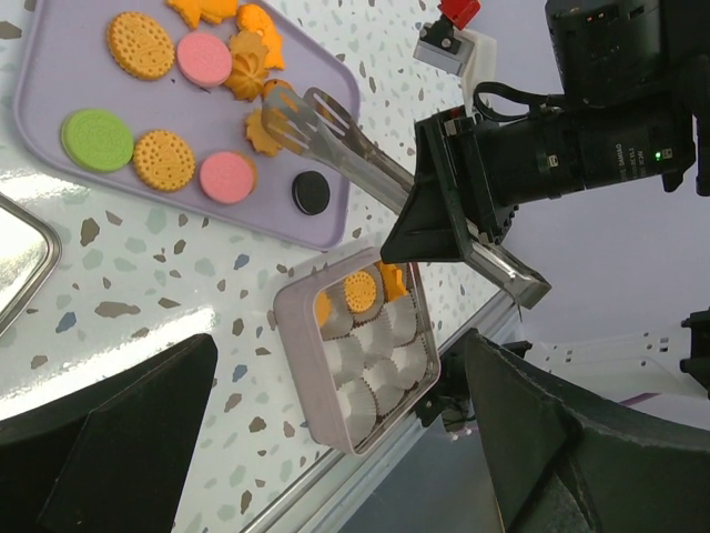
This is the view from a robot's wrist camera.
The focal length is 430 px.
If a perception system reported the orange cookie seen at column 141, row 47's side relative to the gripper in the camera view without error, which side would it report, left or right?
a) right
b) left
b)
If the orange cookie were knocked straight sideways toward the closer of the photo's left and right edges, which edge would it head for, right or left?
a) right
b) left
b)
